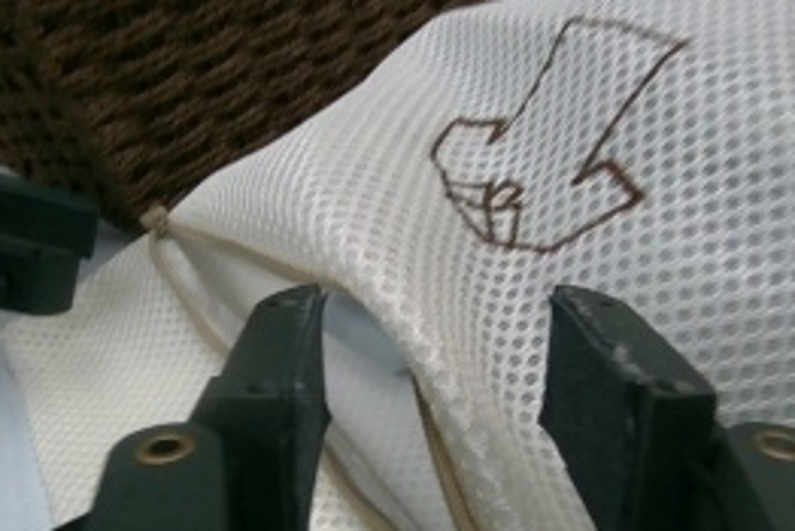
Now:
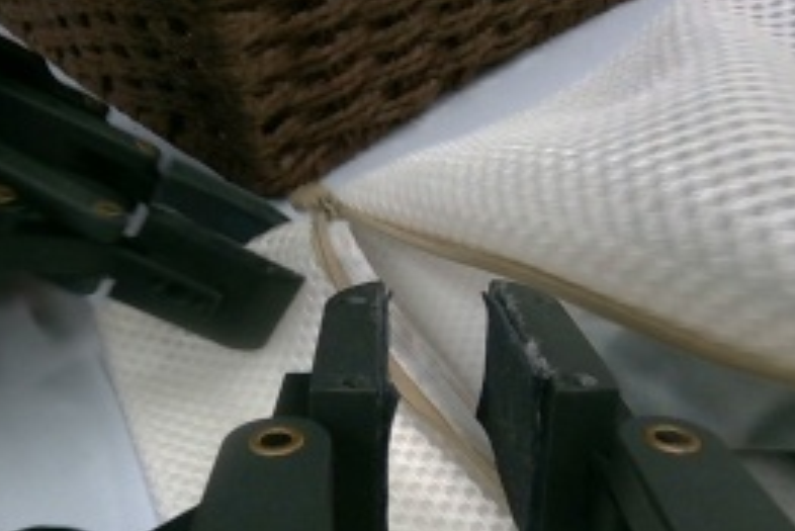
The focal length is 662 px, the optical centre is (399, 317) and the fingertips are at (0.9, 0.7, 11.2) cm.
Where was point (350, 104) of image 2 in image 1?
[187, 133]
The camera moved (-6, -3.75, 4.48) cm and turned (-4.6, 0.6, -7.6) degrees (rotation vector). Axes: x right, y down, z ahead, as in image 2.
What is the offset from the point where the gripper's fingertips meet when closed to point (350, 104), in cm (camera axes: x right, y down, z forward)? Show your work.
Same point in image 1: (187, 133)
Lens distortion: small
Corrected for the turn = (187, 133) rotated by (4.6, -0.6, 7.6) degrees = (204, 46)
Parallax in x = 204 - 350 = -146 px
Pixels from centre = 204 - 399 = -195 px
Depth = (focal length * move right - pixels from centre * move ahead) / parallax = (662 * (-6) - (-195) * 4.48) / (-146) = (-3972 - (-873.6)) / (-146) = -3098.4 / (-146) = 21.2 cm
Right of the camera = (x - centre x) * depth / focal length = (350 - 399) * 21.2 / 662 = -1.6 cm
Down from the camera = (y - centre y) * depth / focal length = (104 - 317) * 21.2 / 662 = -6.8 cm
Offset = (right, down, depth) - fingertips = (-1.6, -6.8, 21.2) - (0.9, 0.7, 11.2) = (-2.5, -7.5, 10.0) cm
Would the fingertips close on that exact spot? no
